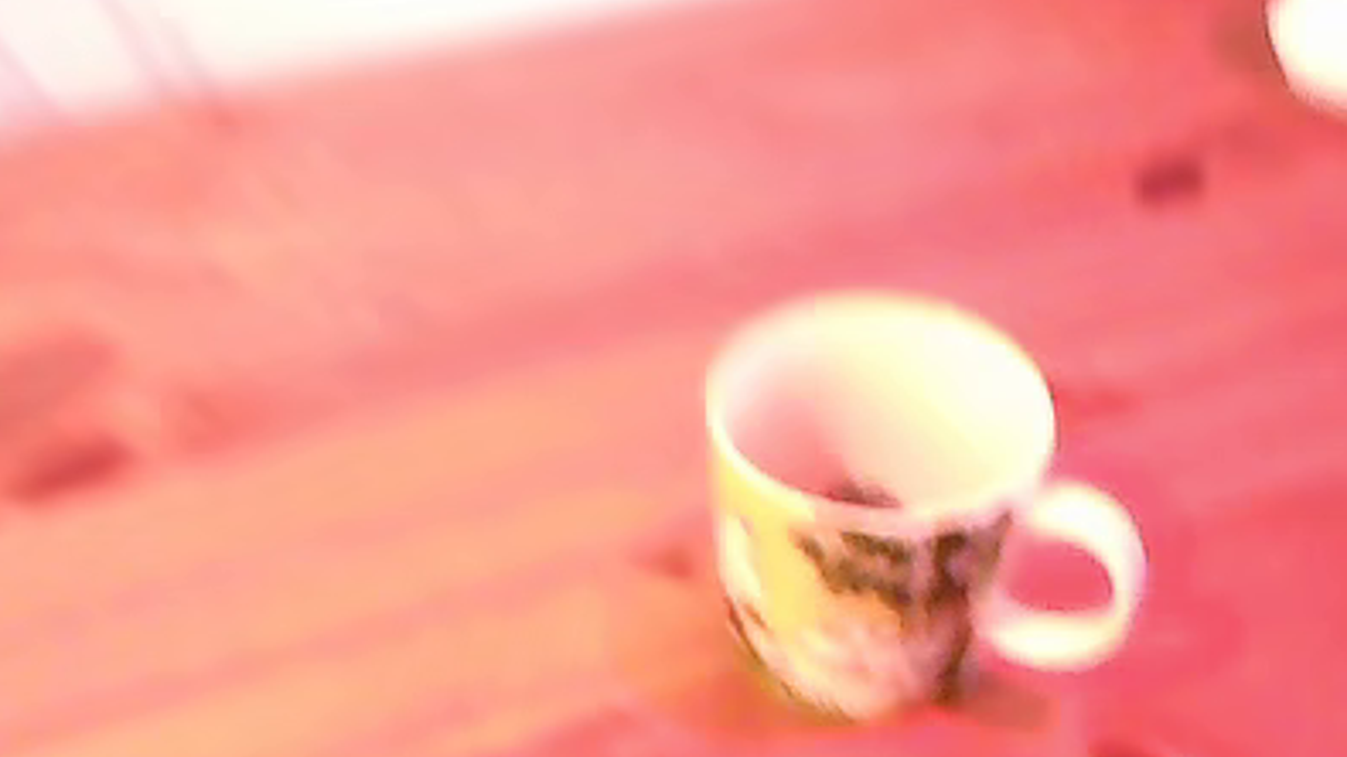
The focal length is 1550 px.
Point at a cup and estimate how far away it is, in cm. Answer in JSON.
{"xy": [881, 424], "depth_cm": 41.2}
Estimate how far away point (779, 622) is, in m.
0.38
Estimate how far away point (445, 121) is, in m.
0.63
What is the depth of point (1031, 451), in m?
0.36
